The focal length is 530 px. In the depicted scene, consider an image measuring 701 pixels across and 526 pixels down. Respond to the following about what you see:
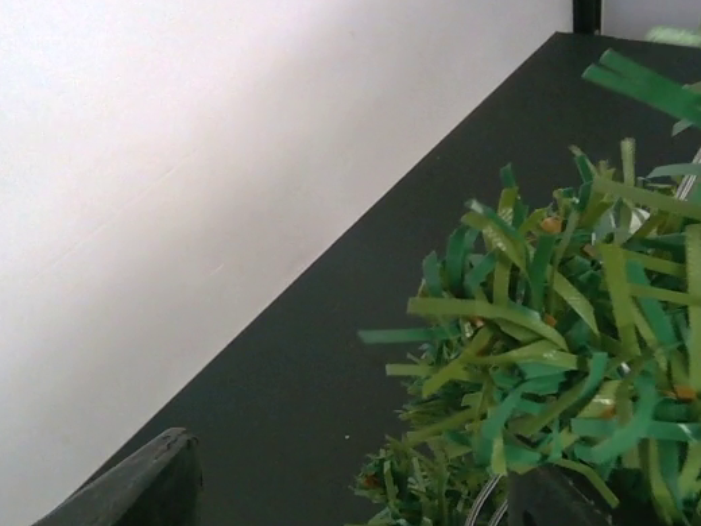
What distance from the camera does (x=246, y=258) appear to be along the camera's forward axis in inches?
20.90

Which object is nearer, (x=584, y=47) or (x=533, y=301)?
(x=533, y=301)

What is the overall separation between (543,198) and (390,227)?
0.17 m

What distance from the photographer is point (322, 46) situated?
49.8 centimetres

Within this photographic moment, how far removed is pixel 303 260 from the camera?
58.6cm

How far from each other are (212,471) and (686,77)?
0.67m

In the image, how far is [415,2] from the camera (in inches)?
21.81

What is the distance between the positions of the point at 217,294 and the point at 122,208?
133mm

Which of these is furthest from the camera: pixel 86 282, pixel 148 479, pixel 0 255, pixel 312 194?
pixel 312 194

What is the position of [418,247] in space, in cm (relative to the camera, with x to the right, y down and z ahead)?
(7.2, -1.6, 56.2)

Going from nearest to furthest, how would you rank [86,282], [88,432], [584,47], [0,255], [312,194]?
[0,255] → [86,282] → [88,432] → [312,194] → [584,47]

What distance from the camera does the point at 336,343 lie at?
51.3cm

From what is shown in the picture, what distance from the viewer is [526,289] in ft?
0.29

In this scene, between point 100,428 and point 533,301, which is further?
point 100,428

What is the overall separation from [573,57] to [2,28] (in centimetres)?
64.1

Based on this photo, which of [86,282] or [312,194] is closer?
[86,282]

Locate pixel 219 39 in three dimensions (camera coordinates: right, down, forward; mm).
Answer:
(-106, -179, 429)

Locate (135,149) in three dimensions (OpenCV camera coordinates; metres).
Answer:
(-0.169, -0.089, 0.417)

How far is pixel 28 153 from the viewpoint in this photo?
1.210ft

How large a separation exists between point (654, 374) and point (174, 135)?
0.42 metres

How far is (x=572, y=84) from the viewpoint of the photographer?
0.66 metres

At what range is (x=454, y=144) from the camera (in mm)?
655

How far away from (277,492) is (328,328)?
0.16m
